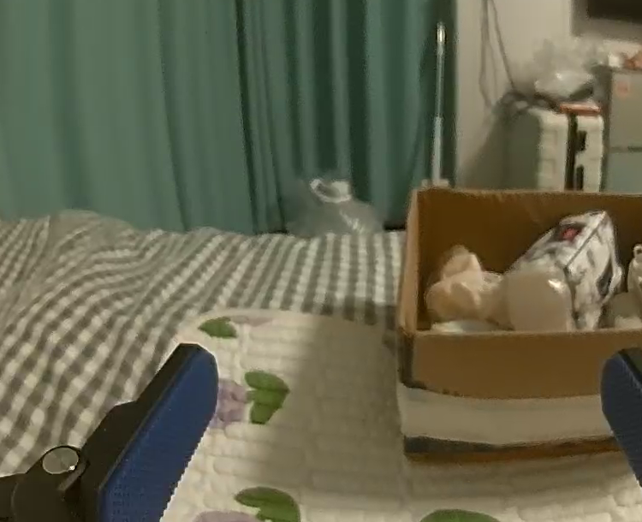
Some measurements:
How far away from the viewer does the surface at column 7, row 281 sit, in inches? Approximately 22.0 inches.
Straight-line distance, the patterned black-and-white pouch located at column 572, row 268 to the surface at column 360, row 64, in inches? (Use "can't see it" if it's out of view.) Approximately 75.9 inches.
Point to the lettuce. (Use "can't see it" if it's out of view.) can't see it
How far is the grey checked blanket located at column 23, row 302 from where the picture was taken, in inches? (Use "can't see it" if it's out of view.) Approximately 15.3 inches.
